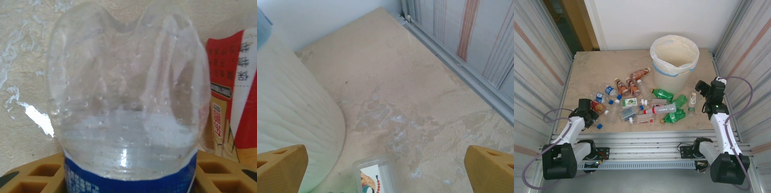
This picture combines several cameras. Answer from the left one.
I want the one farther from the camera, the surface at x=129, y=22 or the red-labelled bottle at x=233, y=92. the surface at x=129, y=22
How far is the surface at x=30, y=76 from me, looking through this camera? around 91 mm
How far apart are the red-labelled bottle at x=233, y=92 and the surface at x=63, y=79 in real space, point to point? around 89 mm
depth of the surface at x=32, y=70 around 91 mm
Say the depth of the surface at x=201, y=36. around 105 mm
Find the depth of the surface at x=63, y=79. around 88 mm
